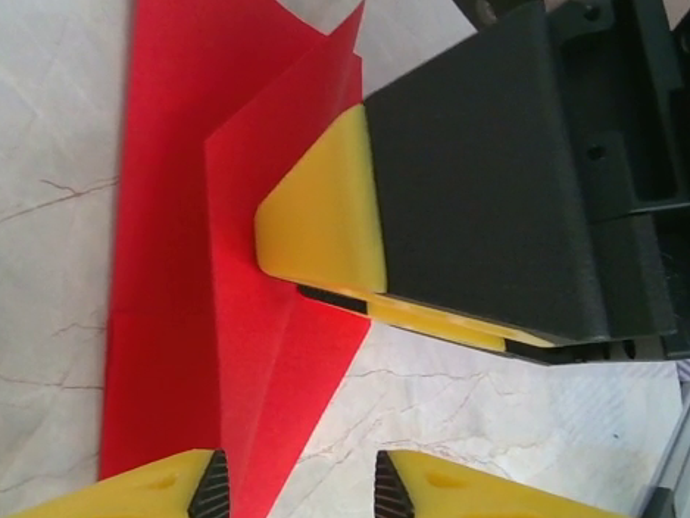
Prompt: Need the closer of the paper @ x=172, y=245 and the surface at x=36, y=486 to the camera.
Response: The surface at x=36, y=486

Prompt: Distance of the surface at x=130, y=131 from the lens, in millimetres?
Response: 128 millimetres

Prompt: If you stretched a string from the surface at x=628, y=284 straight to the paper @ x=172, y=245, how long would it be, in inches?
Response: 3.7 inches

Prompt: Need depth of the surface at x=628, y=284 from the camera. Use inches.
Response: 3.9 inches

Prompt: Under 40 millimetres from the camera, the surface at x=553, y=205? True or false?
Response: False

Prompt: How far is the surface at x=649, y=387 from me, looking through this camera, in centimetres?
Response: 49.3 centimetres

